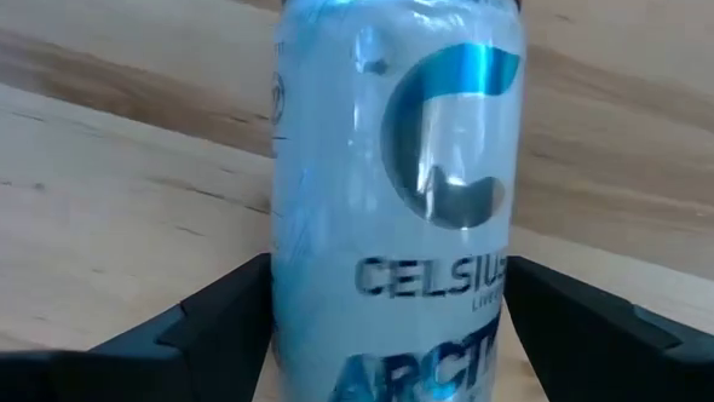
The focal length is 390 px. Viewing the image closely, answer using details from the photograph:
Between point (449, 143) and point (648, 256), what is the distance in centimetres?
9.7

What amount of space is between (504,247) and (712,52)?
0.096m

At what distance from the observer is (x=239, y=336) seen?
7.8 cm

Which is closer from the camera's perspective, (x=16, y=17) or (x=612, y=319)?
(x=612, y=319)

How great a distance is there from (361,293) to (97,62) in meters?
0.119

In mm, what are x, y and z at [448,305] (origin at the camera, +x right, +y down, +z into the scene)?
(18, 21, 78)

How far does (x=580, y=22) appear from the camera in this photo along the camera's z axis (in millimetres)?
116

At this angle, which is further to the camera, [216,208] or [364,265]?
[216,208]

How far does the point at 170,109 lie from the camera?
0.129 m

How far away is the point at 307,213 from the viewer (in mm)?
78

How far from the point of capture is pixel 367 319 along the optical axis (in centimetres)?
7.6

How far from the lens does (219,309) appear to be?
7.1 cm

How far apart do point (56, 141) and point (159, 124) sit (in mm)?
37

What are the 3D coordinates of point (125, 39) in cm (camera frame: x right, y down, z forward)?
(-7.5, -5.2, 12.7)

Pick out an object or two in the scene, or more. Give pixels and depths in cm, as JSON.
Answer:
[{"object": "silver-blue aluminium beverage can", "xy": [392, 214], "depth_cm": 7.4}]

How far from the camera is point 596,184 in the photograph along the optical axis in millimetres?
123

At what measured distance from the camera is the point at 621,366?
0.211 ft

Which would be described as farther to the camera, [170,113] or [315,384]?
[170,113]
